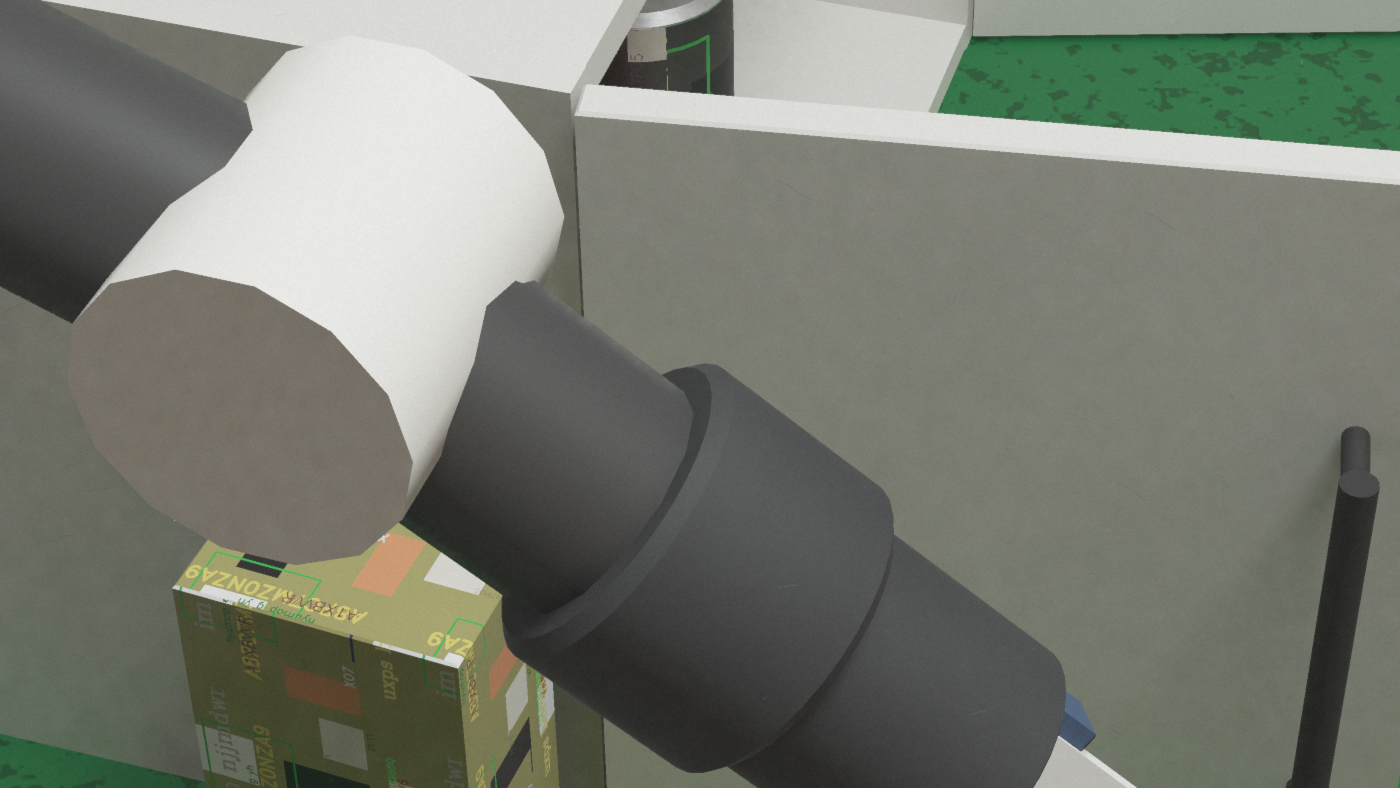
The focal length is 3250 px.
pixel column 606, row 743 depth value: 1029 mm
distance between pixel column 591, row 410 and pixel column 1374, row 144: 835 mm
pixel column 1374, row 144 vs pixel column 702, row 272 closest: Pixel column 702, row 272
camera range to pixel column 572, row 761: 1051 mm
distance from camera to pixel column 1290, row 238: 856 mm
